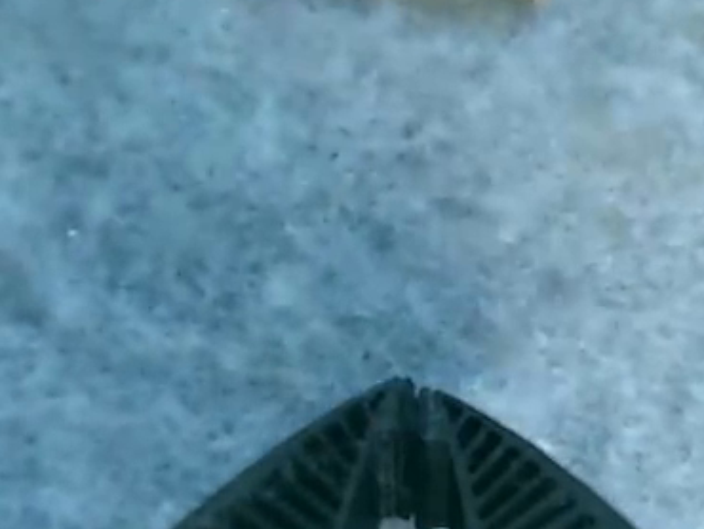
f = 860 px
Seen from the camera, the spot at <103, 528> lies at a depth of 0.128 m.
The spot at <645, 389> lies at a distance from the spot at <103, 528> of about 0.081 m.
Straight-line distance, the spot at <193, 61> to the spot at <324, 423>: 0.055 m.
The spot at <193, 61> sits 0.127 m from the camera.
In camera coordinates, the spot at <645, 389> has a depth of 0.126 m.
